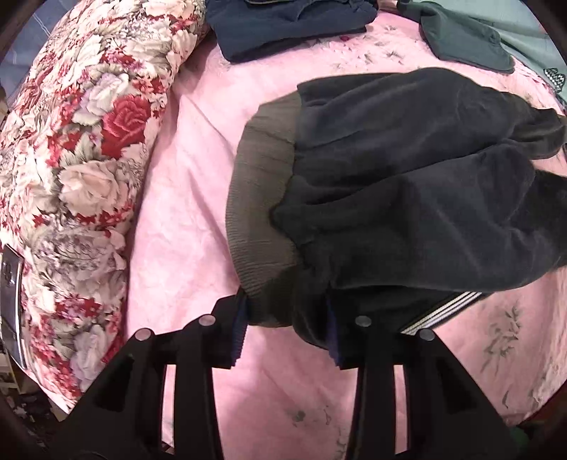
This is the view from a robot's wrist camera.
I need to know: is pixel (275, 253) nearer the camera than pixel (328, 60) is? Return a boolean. true
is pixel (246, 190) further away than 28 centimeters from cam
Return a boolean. false
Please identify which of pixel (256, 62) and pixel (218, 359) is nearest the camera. Pixel (218, 359) sits closer.
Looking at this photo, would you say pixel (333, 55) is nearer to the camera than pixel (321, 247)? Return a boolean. false
